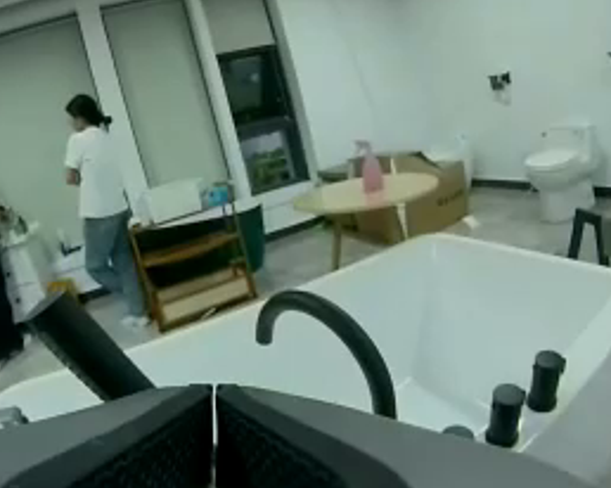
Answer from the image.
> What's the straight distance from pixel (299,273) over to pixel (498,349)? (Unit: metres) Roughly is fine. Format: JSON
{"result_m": 1.7}
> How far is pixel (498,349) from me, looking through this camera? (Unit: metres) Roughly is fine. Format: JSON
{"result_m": 1.0}
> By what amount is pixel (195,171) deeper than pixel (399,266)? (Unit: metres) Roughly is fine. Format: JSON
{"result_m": 1.8}
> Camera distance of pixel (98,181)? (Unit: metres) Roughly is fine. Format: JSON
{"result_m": 1.8}
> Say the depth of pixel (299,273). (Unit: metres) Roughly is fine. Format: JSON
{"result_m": 2.6}
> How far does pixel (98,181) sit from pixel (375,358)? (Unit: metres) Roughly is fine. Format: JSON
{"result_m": 1.9}
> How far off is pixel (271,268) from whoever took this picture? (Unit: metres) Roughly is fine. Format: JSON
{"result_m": 2.8}
